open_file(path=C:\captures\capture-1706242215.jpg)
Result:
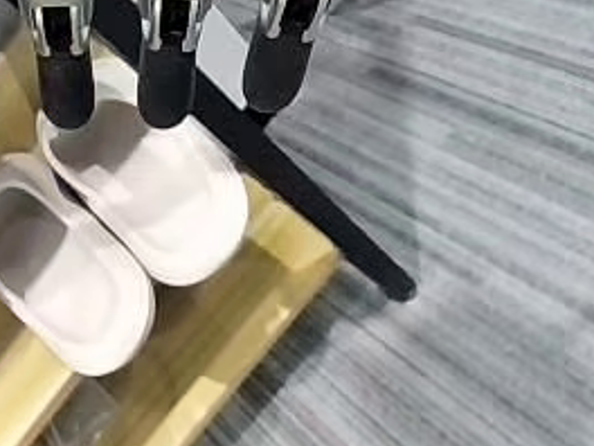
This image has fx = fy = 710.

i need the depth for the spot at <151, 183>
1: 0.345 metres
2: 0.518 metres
2
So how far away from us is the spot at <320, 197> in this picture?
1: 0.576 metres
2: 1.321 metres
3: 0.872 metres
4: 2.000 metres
1
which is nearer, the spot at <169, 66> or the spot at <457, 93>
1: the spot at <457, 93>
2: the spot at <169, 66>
2
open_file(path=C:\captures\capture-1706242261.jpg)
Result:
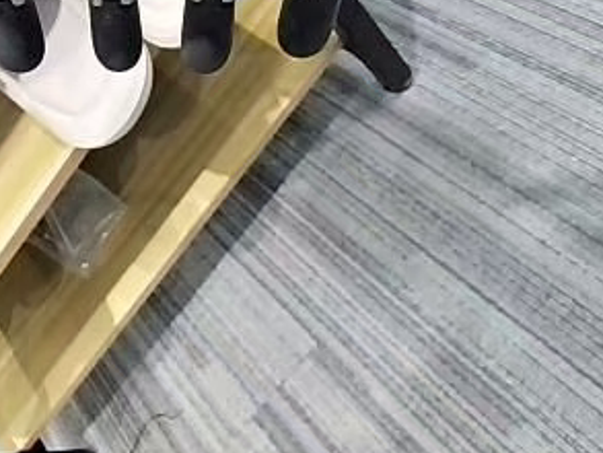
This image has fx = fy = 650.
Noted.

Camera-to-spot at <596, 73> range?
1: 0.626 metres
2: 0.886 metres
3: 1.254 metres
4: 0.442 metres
1
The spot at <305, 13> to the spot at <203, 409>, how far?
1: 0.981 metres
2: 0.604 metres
2
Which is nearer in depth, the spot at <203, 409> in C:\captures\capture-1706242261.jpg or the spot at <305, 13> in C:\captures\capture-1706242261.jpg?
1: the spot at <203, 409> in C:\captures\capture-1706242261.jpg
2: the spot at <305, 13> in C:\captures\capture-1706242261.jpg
2
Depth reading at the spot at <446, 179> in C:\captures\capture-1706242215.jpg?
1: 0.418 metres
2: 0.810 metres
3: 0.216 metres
2
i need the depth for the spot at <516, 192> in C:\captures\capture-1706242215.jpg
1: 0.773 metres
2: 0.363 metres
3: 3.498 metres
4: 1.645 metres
1
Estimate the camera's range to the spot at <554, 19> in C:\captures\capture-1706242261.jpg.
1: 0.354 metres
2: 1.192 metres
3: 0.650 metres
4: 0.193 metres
3
